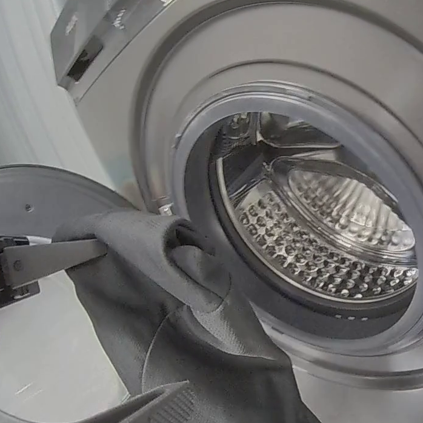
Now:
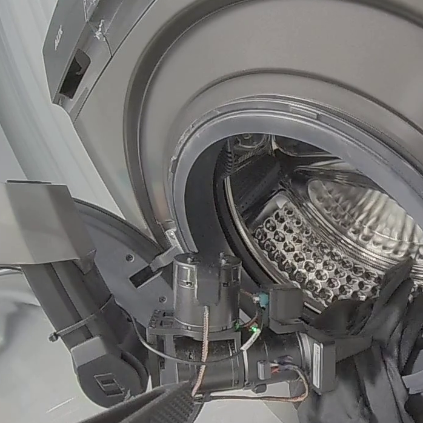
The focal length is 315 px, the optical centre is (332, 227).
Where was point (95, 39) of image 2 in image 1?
[113, 26]
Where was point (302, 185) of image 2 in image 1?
[283, 174]
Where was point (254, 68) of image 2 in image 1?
[257, 59]
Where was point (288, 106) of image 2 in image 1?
[284, 90]
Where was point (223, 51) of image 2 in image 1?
[231, 44]
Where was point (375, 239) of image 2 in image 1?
[351, 227]
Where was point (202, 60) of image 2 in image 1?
[212, 50]
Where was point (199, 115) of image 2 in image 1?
[204, 97]
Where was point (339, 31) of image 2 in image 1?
[328, 33]
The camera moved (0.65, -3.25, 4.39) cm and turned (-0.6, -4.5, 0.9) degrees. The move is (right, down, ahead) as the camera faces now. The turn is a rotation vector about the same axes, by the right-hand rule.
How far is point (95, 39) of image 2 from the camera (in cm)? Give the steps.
In image 1: (113, 26)
Lens distortion: too large to triangulate
Depth ≈ 21.6 cm
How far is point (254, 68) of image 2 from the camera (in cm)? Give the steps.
In image 1: (257, 59)
Lens distortion: too large to triangulate
Depth ≈ 18.4 cm
